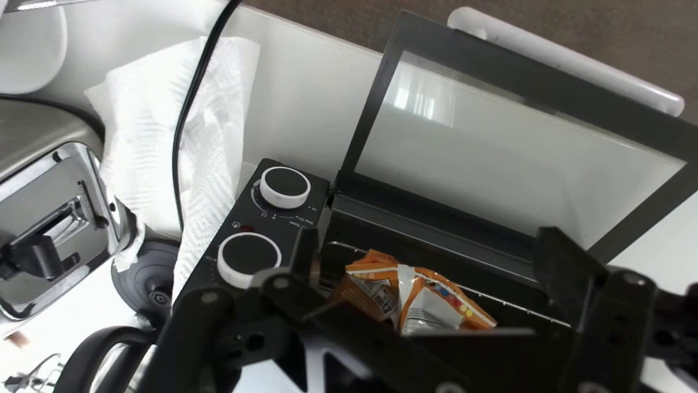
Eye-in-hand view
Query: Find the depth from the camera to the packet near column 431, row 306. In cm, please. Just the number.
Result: 32.3
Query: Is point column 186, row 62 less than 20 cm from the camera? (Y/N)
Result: N
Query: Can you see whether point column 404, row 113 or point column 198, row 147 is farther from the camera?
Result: point column 198, row 147
